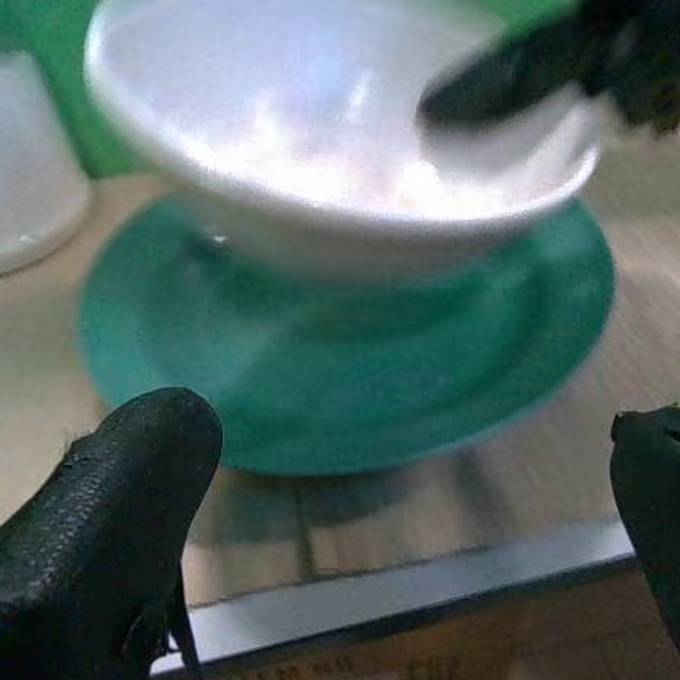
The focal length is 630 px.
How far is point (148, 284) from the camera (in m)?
0.271
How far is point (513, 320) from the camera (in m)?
0.246
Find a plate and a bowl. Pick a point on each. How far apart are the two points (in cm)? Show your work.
Plate: pixel (329, 379), depth ~ 24.1 cm
Bowl: pixel (273, 106), depth ~ 25.5 cm
Difference in the image plane ~ 11.4 cm
Depth difference = 25.5 - 24.1 = 1.4 cm
Total distance = sqrt(difference in the image plane**2 + depth difference**2) = sqrt(11.4**2 + 1.4**2) = 11.5 cm
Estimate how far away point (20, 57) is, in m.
0.315
